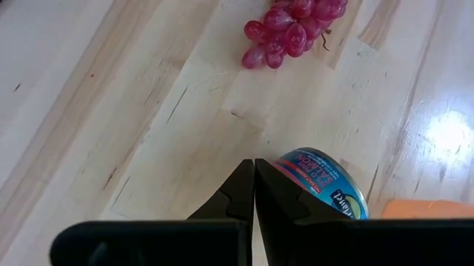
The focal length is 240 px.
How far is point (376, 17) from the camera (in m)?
0.269
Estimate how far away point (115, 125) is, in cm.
19.4
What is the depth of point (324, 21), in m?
0.200
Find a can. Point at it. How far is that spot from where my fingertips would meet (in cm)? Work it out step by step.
Where the fingertips would meet: pixel (259, 171), depth ≈ 10.9 cm
Can: pixel (313, 170), depth ≈ 15.8 cm
Forward = object depth − fingertip depth = 15.8 − 10.9 = 4.9 cm
Right of the fingertips ≈ 4.1 cm
Down from the fingertips ≈ 0.8 cm
Total distance = √(forward² + right² + down²) = √(4.9² + 4.1² + 0.8²) = 6.4 cm
